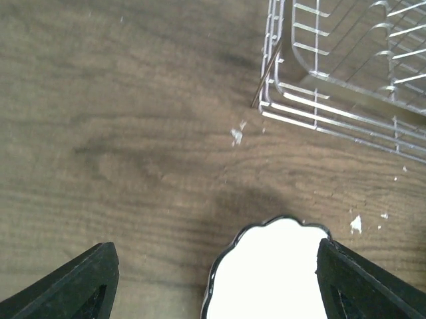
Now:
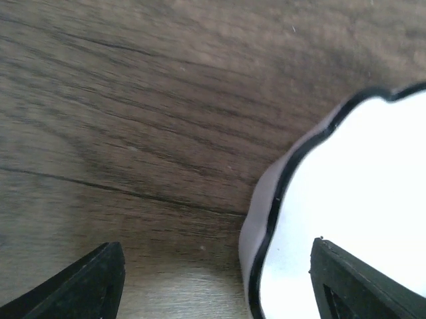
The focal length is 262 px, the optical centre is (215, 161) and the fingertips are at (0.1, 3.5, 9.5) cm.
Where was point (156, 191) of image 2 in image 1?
[156, 278]
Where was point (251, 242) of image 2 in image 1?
[202, 301]
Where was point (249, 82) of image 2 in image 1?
[203, 213]
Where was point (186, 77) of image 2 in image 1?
[170, 215]
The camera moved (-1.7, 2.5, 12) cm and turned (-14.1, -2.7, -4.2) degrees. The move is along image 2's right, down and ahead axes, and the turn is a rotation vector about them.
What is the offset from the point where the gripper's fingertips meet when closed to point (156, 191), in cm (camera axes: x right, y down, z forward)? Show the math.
Match in image 1: (156, 278)
Lens distortion: small, but there's too little parallax to triangulate reliably
Depth by eye ≈ 11.4 cm
Right of the camera = (x − centre x) × depth / focal length = (156 − 215) × 11.4 / 262 = -2.6 cm
Down from the camera = (y − centre y) × depth / focal length = (191 − 161) × 11.4 / 262 = 1.3 cm
From the fingertips = (right, down, depth) − fingertips = (-2.6, 1.3, 11.4) − (0.1, 3.5, 9.5) = (-2.7, -2.2, 1.9) cm
Would closing now pinch that exact spot? no
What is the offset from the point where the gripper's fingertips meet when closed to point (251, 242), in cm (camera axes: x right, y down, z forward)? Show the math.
Match in image 1: (202, 301)
Lens distortion: small
With the camera's turn undone = (202, 301) rotated by (14.1, 2.7, 4.2) degrees = (208, 226)
Parallax in x = 208 − 251 = -43 px
Pixels from centre = 208 − 215 = -7 px
Depth = (focal length × move right − pixels from centre × move ahead) / parallax = (262 × (-1.7) − (-7) × 12) / (-43) = (-445.4 − (-84)) / (-43) = -361.4 / (-43) = 8.4 cm
Right of the camera = (x − centre x) × depth / focal length = (251 − 215) × 8.4 / 262 = 1.2 cm
Down from the camera = (y − centre y) × depth / focal length = (242 − 161) × 8.4 / 262 = 2.6 cm
From the fingertips = (right, down, depth) − fingertips = (1.2, 2.6, 8.4) − (0.1, 3.5, 9.5) = (1.1, -0.9, -1.1) cm
Would closing now pinch that exact spot? maybe
